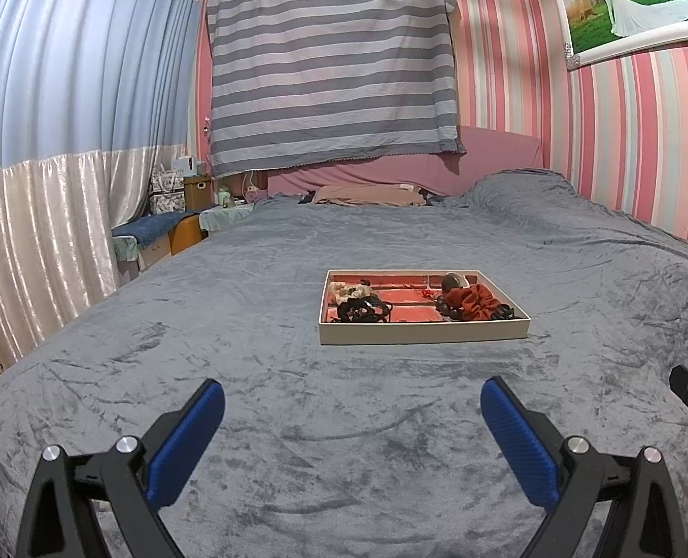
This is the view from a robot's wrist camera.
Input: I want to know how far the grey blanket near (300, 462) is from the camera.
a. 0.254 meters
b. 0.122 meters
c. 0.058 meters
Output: a.
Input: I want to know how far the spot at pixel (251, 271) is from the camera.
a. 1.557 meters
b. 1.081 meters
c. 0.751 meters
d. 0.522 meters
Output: c.
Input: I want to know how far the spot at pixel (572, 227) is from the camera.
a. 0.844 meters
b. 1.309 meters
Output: a.
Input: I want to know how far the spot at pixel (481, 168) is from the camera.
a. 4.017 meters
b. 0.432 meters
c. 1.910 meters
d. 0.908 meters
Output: c.
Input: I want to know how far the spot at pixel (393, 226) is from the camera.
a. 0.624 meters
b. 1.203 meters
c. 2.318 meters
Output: b.
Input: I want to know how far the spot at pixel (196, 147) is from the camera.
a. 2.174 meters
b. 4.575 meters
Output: a.
